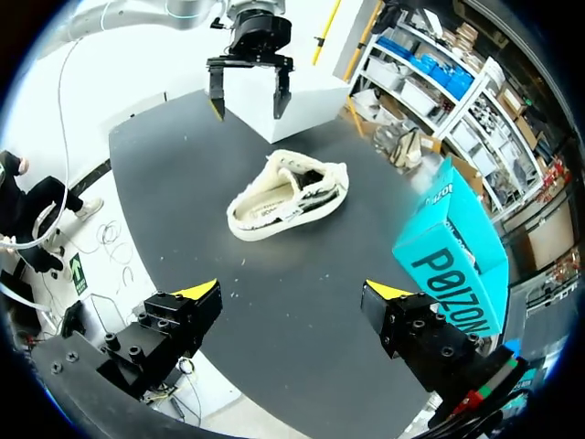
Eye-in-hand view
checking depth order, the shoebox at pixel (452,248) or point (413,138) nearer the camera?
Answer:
The shoebox at pixel (452,248)
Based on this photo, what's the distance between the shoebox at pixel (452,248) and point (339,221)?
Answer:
About 241 millimetres
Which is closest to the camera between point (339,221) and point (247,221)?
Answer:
Point (247,221)
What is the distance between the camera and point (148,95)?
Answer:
About 677 millimetres
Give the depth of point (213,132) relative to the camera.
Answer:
About 429 millimetres
